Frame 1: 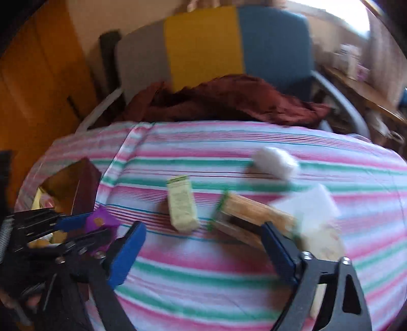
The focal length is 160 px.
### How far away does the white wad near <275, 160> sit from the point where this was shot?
20.6 centimetres

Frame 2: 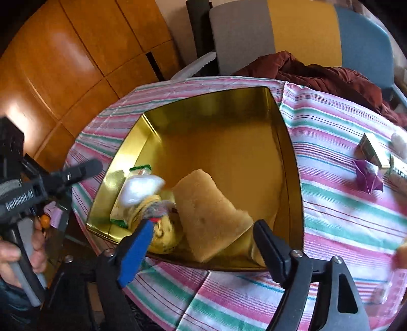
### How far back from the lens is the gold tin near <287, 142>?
16.4 centimetres

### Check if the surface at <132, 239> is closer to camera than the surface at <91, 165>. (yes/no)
yes

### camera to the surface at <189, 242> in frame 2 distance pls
12.8 centimetres

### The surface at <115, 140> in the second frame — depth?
41.3 centimetres

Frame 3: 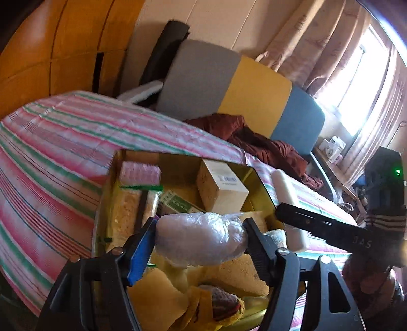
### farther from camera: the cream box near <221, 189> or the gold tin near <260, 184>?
the gold tin

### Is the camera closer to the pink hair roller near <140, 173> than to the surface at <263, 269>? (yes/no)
no

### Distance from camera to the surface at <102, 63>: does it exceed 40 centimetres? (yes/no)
yes

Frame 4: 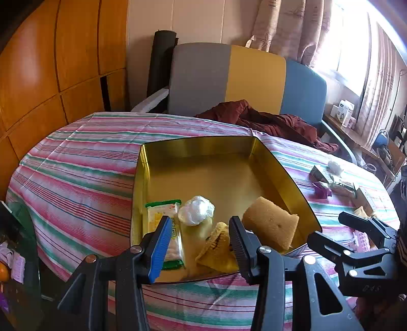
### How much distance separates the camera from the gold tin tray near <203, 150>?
36.8 centimetres

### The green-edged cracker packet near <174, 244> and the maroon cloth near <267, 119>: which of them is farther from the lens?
the maroon cloth

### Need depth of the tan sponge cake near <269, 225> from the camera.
18.7 centimetres

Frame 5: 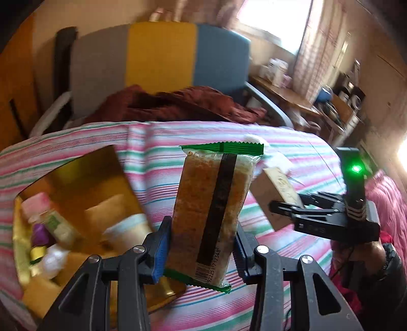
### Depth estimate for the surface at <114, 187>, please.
26.6 centimetres

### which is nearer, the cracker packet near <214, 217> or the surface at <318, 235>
the cracker packet near <214, 217>

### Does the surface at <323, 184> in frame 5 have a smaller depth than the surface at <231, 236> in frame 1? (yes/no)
no

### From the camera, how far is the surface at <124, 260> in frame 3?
6.8 centimetres

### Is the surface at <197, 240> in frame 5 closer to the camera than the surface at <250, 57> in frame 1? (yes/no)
yes

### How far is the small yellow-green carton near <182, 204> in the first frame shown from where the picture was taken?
19.1 centimetres

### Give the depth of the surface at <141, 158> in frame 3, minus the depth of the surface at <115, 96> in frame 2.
-54.9 centimetres

